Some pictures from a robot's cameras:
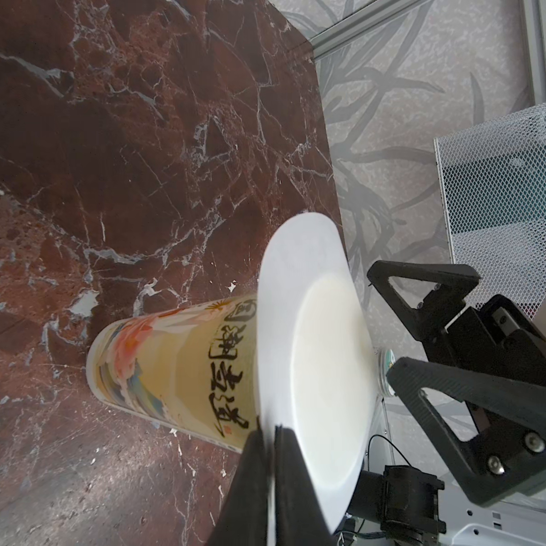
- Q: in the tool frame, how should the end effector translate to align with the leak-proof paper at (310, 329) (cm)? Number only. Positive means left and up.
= -1.5, 1.4
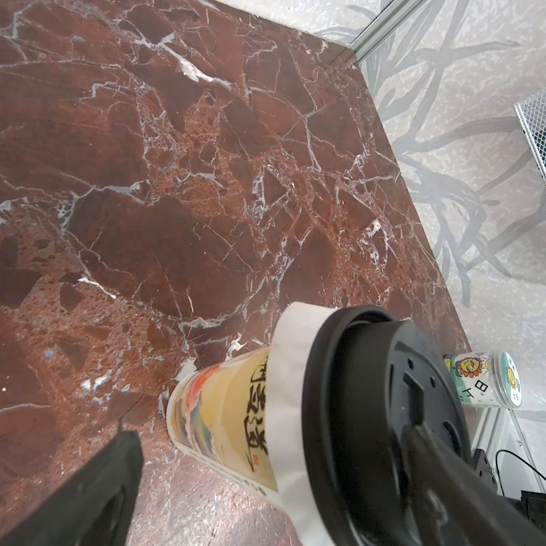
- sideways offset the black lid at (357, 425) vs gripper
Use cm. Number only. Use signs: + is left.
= -2.5
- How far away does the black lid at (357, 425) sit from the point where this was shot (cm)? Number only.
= 8.9
